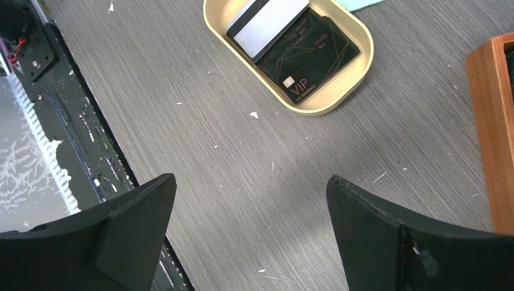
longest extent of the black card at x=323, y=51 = 8.5 centimetres
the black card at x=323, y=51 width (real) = 5.4 centimetres
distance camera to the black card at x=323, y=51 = 27.6 centimetres
